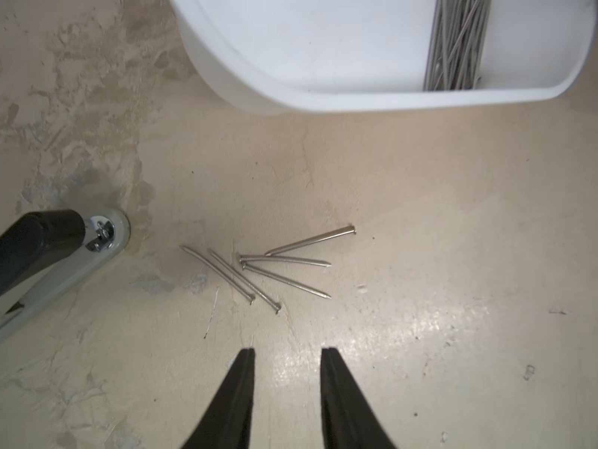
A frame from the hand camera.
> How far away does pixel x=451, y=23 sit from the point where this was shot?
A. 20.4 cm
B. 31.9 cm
A.
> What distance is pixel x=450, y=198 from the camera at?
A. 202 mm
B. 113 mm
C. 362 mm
A.
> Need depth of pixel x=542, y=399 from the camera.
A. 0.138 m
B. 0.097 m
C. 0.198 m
C.
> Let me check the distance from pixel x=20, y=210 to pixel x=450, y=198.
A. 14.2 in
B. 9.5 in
A.
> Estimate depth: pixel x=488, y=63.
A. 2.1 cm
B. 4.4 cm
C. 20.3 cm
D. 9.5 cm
C.
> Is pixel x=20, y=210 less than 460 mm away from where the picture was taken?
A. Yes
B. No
A.
